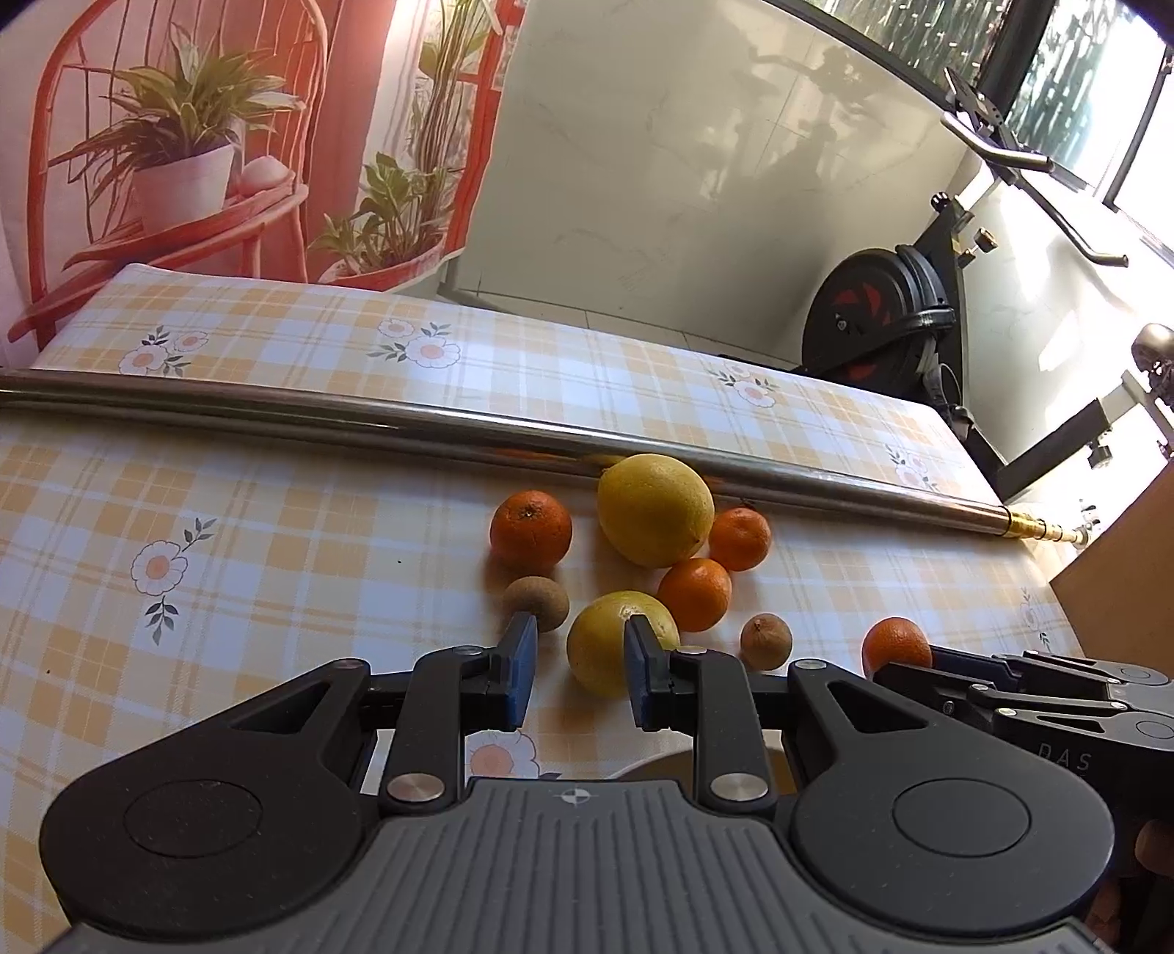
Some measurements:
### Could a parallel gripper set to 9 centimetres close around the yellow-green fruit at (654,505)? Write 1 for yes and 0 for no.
1

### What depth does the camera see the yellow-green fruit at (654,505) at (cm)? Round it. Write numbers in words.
Twenty-six centimetres

